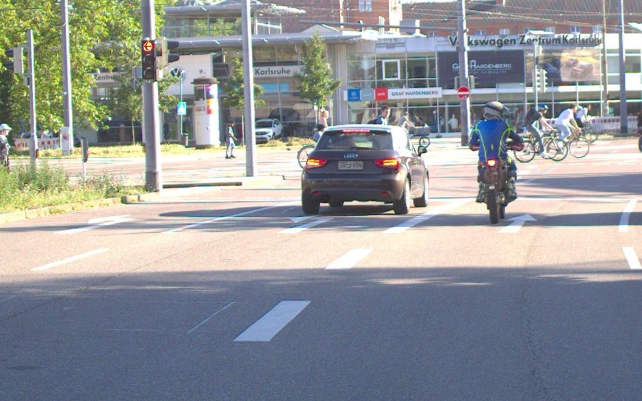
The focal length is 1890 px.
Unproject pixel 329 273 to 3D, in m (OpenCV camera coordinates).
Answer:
(0.08, 0.72, 18.84)

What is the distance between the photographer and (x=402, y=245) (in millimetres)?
22800

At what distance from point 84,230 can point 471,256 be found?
21.9 ft

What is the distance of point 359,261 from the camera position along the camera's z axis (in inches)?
795

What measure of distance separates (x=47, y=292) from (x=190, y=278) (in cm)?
175

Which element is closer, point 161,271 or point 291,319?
point 291,319

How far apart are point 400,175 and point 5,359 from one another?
17408mm

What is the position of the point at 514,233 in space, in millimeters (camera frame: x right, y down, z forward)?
(2526, 426, 24641)

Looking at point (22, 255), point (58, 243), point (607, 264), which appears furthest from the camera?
point (58, 243)

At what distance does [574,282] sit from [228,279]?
334 cm

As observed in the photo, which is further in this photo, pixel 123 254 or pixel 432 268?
pixel 123 254

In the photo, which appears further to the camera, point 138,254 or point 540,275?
point 138,254

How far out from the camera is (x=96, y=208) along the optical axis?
31.4m

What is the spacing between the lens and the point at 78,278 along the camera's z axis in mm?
18331

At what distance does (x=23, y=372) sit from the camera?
11.8m

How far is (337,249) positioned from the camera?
2201cm

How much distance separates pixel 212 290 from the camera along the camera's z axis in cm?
1705

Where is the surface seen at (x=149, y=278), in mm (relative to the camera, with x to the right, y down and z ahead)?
(-1647, 749, 18310)

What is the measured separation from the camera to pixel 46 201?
30.8 metres

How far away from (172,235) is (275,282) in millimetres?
6721

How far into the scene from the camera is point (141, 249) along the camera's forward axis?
22275 mm

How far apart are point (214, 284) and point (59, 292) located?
152 centimetres

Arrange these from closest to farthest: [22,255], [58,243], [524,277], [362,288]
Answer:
[362,288] < [524,277] < [22,255] < [58,243]
